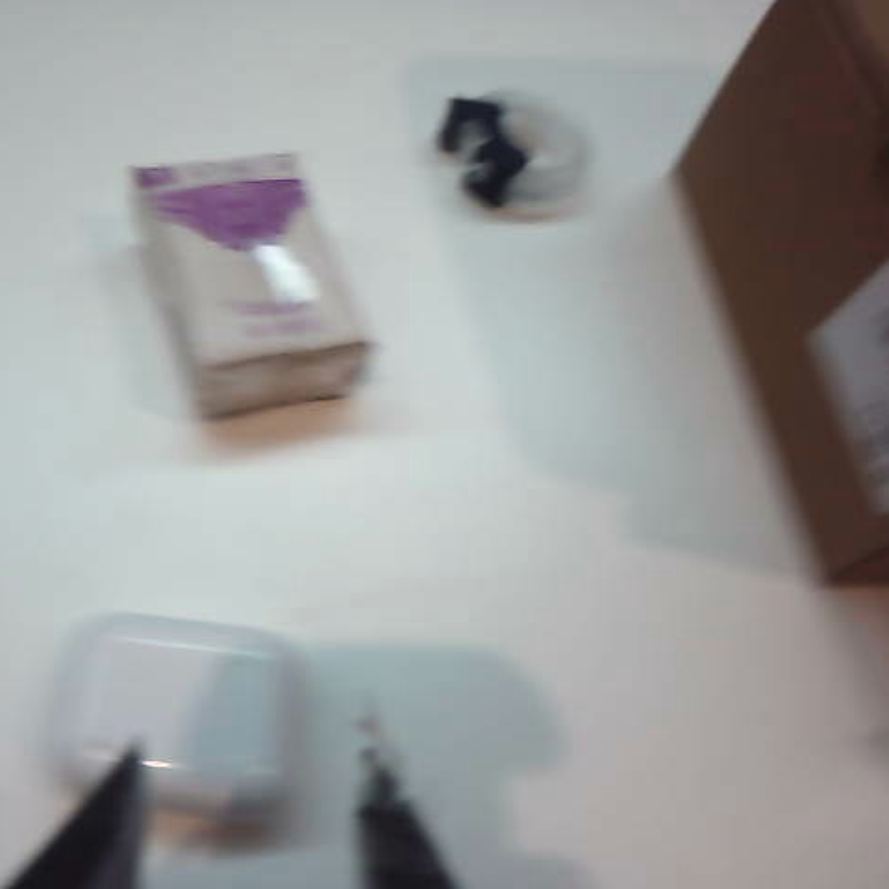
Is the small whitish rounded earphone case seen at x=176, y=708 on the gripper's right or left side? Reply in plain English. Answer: Left, no doubt.
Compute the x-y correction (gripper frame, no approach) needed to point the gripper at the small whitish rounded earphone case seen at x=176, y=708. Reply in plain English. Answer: Go 2.8 cm left and 6.7 cm down.
